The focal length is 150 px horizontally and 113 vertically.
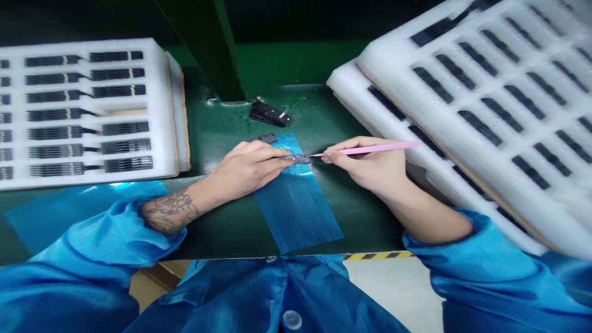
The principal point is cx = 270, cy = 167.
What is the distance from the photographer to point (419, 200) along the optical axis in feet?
0.601

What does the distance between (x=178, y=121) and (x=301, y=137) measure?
204 mm

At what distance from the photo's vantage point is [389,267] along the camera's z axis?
0.964 metres

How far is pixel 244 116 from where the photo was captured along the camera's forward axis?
0.253m

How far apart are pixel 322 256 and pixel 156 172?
43.0 centimetres

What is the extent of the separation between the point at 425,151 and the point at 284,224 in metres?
0.247

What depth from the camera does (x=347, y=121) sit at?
0.848ft

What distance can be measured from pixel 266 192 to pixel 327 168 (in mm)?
119

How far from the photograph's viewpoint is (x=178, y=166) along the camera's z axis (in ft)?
0.718

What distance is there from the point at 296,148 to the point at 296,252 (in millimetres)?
234

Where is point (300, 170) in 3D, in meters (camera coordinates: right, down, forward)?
(0.052, 0.008, 0.254)

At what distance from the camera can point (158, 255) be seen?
0.195m

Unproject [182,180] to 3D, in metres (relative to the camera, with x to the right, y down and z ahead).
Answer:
(-0.152, 0.031, 0.250)

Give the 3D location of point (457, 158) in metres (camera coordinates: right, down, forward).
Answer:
(0.242, -0.015, 0.188)

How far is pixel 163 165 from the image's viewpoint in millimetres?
190

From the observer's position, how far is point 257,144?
0.207 metres

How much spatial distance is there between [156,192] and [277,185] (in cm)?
20.6

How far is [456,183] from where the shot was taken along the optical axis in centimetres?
19.6

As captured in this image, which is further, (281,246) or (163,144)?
(281,246)

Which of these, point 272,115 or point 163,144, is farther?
point 272,115
